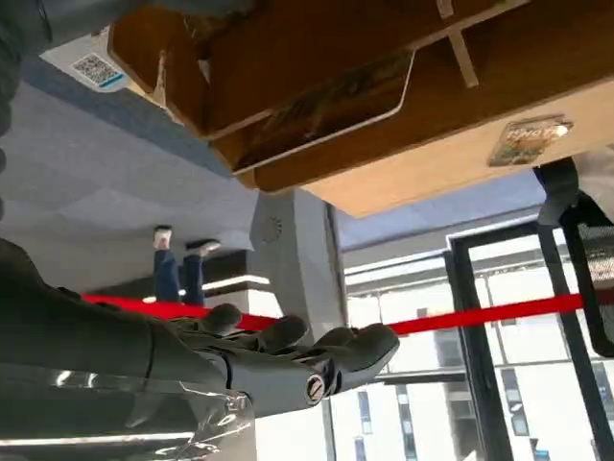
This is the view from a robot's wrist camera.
1. Where along the depth axis is point (x=72, y=155), counting from the camera? [meters] Digits only.
1.80
2. As seen in the photo, which lies farther from the camera: point (x=478, y=26) or point (x=399, y=243)?
point (x=399, y=243)
3. distance from camera to point (x=438, y=267)? [meters] Digits only.
3.57
4. Straight-line distance, point (x=196, y=115) to point (x=438, y=267)? [meters] Digits only.
3.61
5. point (x=395, y=59) further than 0.08 m from cam
yes
